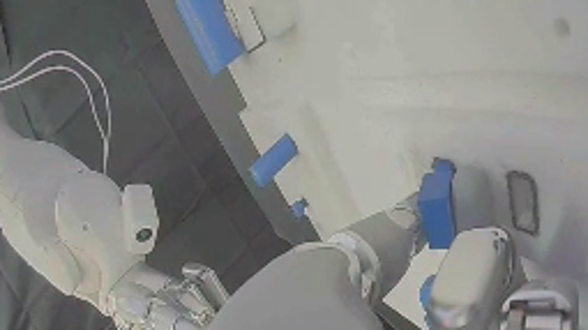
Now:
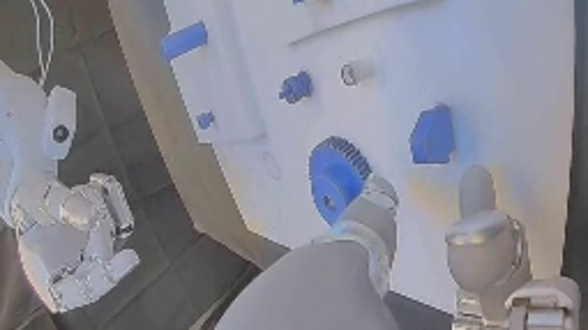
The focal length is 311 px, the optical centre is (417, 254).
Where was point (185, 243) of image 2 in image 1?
[259, 227]
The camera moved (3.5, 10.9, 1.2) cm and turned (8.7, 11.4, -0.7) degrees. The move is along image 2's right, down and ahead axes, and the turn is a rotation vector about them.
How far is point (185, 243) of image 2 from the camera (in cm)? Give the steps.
In image 1: (259, 227)
Lens distortion: too large to triangulate
Depth by eye ≈ 106.7 cm
